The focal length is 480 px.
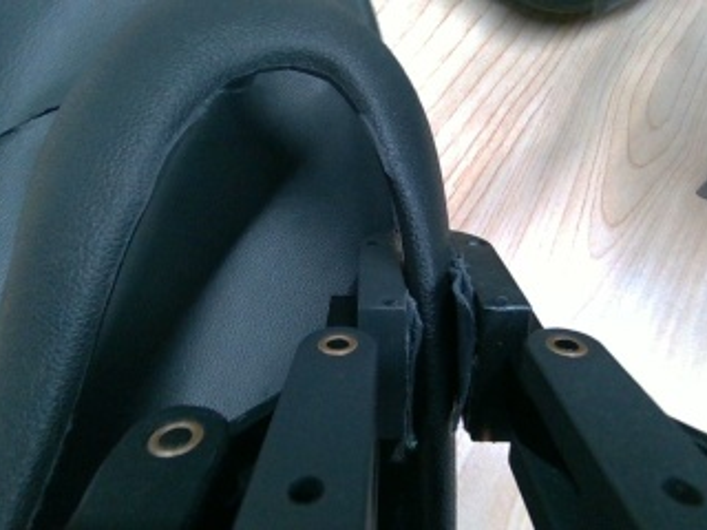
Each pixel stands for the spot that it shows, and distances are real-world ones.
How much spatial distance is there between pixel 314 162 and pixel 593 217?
0.11m

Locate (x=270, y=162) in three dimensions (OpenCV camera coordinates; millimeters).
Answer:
(-19, -24, 111)

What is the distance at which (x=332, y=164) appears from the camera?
0.12 metres

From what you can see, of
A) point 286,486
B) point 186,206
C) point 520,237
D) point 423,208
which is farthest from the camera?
point 520,237

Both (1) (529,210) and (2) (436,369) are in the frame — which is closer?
(2) (436,369)

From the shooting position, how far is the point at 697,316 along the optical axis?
0.566 feet

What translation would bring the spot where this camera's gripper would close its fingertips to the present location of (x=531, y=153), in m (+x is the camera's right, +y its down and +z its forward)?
(0.049, -0.042, 0.058)

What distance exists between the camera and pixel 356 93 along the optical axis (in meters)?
0.08

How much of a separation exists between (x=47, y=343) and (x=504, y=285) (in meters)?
0.07

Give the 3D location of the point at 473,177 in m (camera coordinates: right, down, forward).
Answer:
(0.041, -0.030, 0.161)

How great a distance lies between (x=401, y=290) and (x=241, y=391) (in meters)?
0.05

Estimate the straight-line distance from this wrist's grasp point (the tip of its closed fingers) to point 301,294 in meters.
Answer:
0.03

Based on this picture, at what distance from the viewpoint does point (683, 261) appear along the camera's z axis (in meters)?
0.18

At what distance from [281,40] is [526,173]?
0.382 ft

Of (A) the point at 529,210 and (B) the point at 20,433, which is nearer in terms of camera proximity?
(B) the point at 20,433

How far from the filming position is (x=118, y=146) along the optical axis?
6.5cm

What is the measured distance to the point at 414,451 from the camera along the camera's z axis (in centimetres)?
8.5

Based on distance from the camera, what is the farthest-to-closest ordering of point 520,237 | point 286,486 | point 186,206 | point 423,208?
point 520,237
point 186,206
point 423,208
point 286,486

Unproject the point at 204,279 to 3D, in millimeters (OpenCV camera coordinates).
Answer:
(-32, 3, 105)

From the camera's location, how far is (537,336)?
73 mm

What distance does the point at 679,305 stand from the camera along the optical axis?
0.17 meters

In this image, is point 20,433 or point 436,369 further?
point 436,369

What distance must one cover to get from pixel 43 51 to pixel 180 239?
5.2cm

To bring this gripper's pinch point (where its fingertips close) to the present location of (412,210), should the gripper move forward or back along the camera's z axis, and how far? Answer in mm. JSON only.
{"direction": "back", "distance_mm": 29}

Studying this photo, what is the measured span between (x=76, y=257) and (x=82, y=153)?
0.045 feet

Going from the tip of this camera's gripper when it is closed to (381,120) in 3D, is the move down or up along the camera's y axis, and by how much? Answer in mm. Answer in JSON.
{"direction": "up", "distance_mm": 26}

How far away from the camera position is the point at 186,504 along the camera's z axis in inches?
1.95
